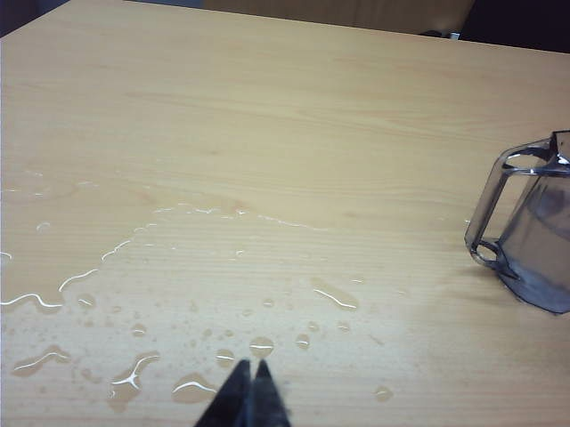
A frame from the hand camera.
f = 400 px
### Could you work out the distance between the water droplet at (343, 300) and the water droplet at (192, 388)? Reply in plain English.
The distance from the water droplet at (343, 300) to the water droplet at (192, 388) is 0.108 meters.

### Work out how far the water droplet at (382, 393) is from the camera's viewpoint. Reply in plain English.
The water droplet at (382, 393) lies at roughly 0.220 meters from the camera.

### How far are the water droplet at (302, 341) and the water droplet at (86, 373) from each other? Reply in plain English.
The 3D distance between the water droplet at (302, 341) and the water droplet at (86, 373) comes to 0.116 meters.

